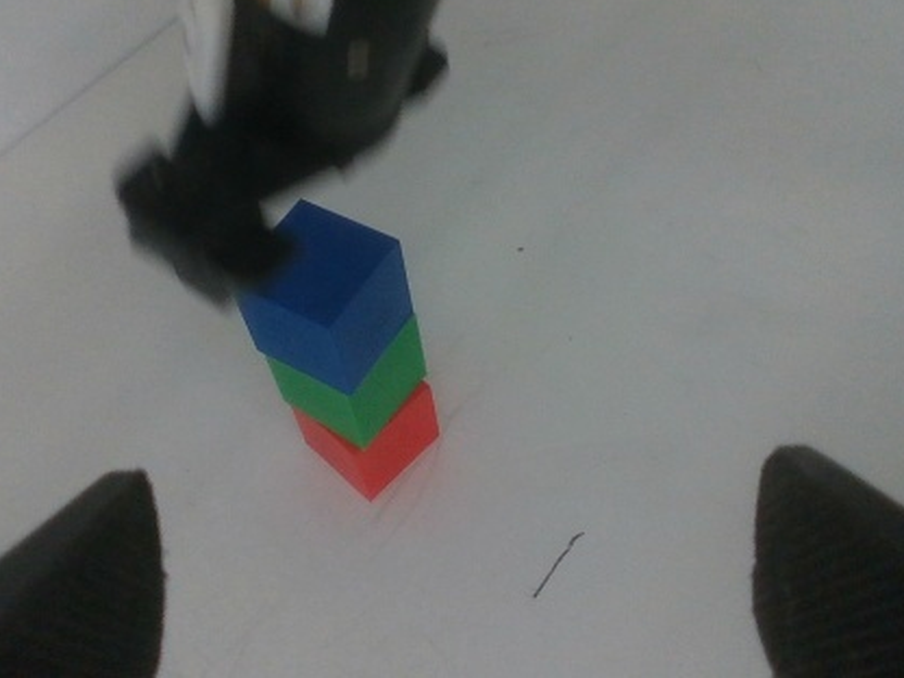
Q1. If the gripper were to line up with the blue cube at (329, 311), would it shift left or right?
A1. left

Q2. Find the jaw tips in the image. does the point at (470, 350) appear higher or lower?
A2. higher

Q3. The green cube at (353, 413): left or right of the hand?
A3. left

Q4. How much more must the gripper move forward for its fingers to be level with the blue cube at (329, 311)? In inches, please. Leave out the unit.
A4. 9.4

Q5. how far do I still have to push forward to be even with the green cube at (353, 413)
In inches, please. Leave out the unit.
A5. 10.6

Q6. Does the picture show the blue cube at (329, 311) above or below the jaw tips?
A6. above

